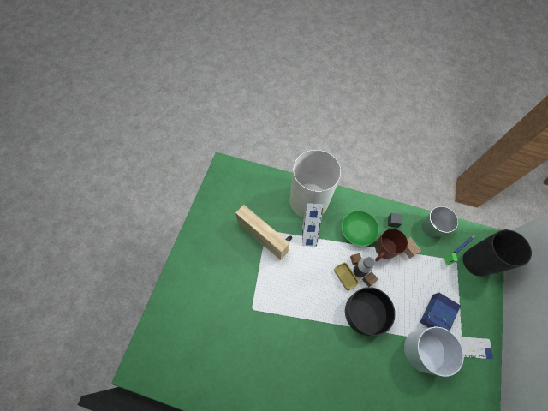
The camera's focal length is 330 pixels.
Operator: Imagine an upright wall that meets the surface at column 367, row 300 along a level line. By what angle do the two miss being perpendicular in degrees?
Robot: 0
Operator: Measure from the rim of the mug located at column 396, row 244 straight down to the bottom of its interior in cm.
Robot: 8
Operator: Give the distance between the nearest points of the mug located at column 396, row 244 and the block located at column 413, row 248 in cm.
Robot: 1
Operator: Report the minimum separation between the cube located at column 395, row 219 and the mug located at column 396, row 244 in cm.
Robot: 4
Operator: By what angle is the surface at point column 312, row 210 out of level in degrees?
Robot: 64
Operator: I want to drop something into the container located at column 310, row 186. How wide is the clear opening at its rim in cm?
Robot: 14
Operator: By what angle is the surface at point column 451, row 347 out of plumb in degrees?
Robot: 1
